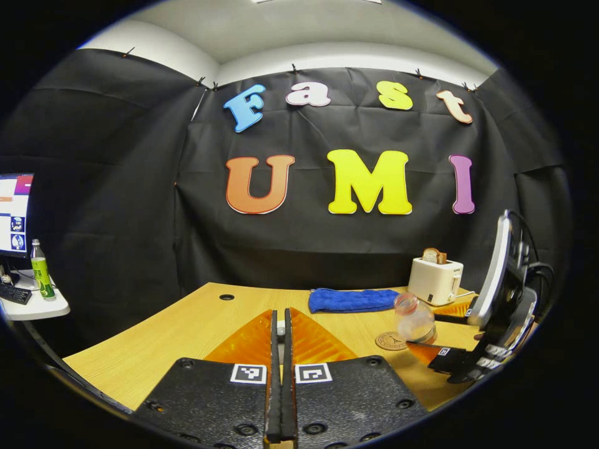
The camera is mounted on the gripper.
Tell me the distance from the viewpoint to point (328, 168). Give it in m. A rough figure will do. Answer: 0.78 metres.
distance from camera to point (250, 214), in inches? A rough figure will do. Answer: 31 inches.
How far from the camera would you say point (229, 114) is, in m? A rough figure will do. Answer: 0.89 metres.
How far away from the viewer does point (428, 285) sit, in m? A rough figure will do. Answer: 0.55 metres.
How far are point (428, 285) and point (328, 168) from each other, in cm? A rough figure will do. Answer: 63 centimetres.
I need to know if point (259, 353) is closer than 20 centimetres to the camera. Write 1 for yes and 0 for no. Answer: 1
